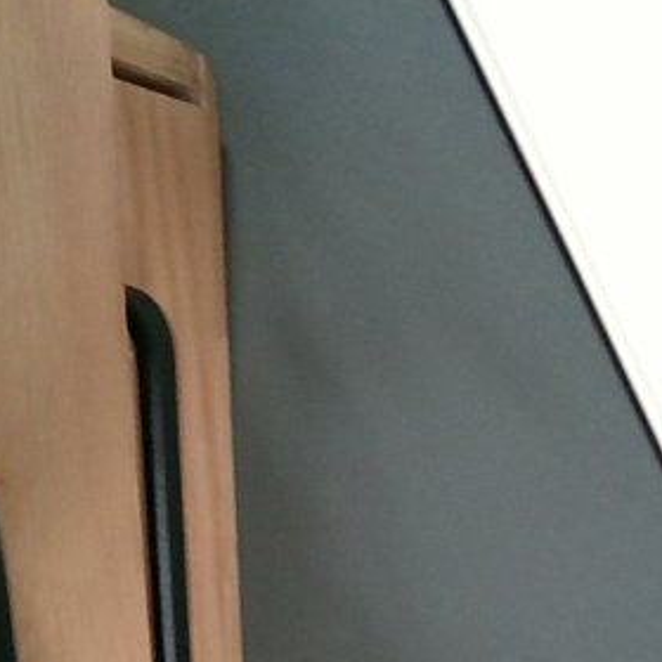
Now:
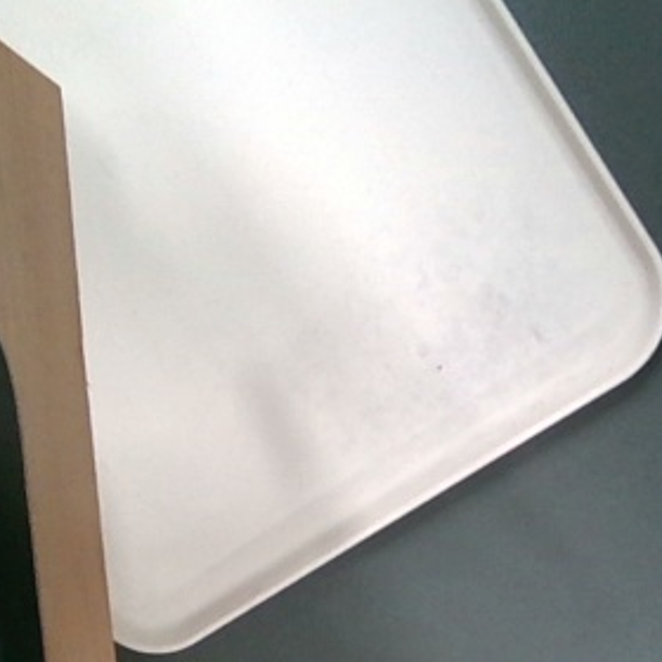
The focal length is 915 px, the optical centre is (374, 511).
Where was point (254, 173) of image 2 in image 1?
out of view
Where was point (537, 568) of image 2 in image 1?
out of view
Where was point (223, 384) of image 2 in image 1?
out of view
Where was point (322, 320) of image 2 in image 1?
out of view
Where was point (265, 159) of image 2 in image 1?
out of view
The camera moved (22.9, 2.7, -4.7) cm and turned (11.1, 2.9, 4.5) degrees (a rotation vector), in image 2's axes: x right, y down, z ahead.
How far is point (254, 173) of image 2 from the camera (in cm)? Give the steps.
Match in image 1: out of view, so can't triangulate
Depth by eye ≈ 36.3 cm
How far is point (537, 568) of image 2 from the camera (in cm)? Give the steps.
Match in image 1: out of view, so can't triangulate
Depth by eye ≈ 36.1 cm
